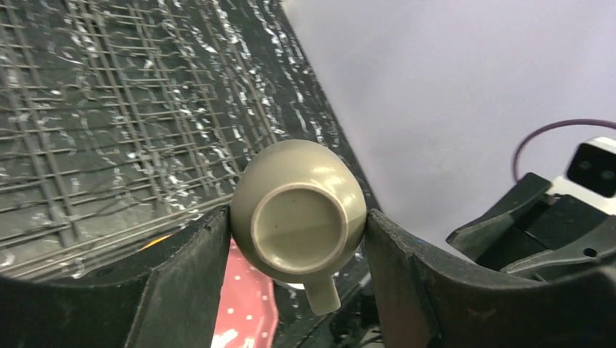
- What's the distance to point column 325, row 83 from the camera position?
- 859 mm
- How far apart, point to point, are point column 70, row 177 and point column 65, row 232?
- 68 mm
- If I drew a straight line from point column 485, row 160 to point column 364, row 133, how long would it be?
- 295 mm
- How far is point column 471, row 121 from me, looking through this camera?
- 679 mm
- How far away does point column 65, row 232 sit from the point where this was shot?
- 353 mm
